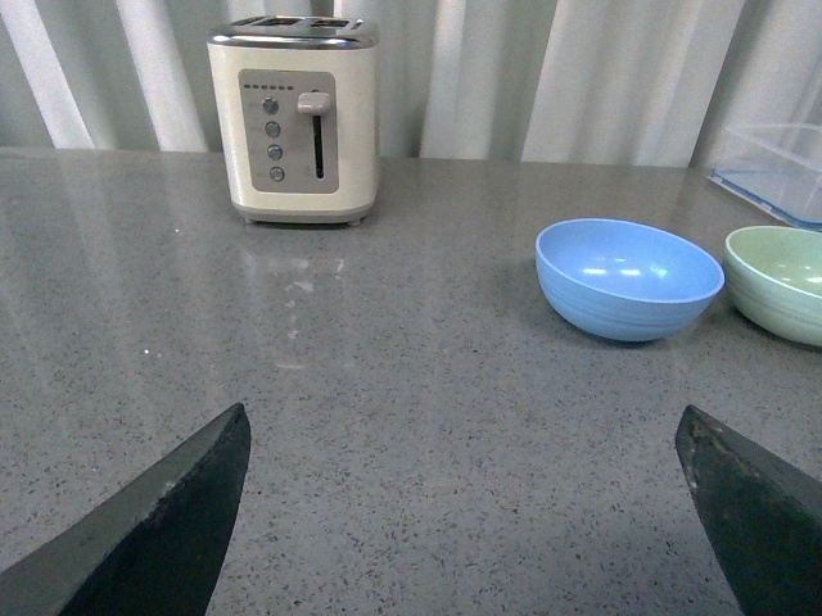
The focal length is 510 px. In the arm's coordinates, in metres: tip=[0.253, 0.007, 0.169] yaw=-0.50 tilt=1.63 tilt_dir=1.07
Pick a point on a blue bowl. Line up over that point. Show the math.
Blue bowl: pixel (626, 281)
Where the gripper would land: below the picture
Error right in the picture ≈ 0.172 m
Error up in the picture ≈ 0.307 m
Picture right, in the arm's axes = (cos(yaw), sin(yaw)) = (cos(-0.50), sin(-0.50)) = (0.878, -0.479)
Picture up, in the arm's axes = (-sin(yaw), cos(yaw)) = (0.479, 0.878)
Move = error right · picture right + error up · picture up = 0.172 · (0.878, -0.479) + 0.307 · (0.479, 0.878) = (0.298, 0.187) m
Target = tip + move = (0.253, 0.007) + (0.298, 0.187) = (0.551, 0.194) m
Length of the move = √(0.298² + 0.187²) = 0.352 m
Already lined up (within 0.02 m)? 0.352 ≥ 0.02, so no
